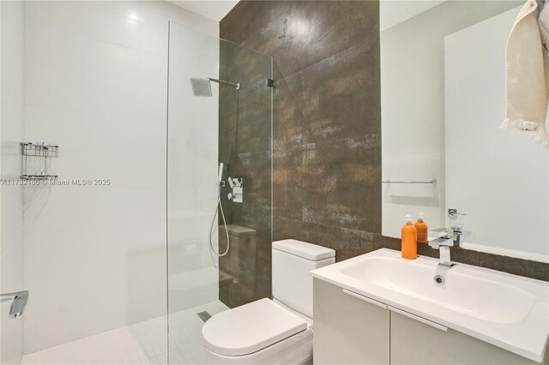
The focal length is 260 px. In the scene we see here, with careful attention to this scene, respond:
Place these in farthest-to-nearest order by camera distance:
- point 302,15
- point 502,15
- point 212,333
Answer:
1. point 302,15
2. point 212,333
3. point 502,15

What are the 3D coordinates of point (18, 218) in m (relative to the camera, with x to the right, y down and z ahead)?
(-1.70, 0.24, 1.72)

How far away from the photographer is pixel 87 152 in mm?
2129

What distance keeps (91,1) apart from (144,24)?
0.40 m

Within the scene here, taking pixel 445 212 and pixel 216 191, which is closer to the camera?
pixel 445 212

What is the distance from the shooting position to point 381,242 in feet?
4.58

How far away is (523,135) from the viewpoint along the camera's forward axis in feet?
3.24

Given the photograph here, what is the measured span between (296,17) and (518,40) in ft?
4.77

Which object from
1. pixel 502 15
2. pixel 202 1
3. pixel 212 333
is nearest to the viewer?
pixel 502 15

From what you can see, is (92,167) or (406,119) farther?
(92,167)

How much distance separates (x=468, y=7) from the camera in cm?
112

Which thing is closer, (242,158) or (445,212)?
(445,212)

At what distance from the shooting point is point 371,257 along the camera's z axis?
127 cm

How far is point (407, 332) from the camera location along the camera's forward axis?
0.82 m

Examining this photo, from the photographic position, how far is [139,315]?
2.35 m

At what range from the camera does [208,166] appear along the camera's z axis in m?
1.97

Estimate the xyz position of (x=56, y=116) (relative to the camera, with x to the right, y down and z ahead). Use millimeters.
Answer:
(-1684, -513, 2004)

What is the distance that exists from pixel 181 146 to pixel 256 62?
3.09 ft

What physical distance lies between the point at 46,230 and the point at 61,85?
1123 mm

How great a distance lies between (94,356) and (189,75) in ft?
7.06

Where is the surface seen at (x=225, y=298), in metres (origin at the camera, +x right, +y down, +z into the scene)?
(-0.39, 0.93, 2.07)

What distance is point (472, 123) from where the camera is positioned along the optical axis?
1.11 meters

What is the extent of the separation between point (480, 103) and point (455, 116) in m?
0.10
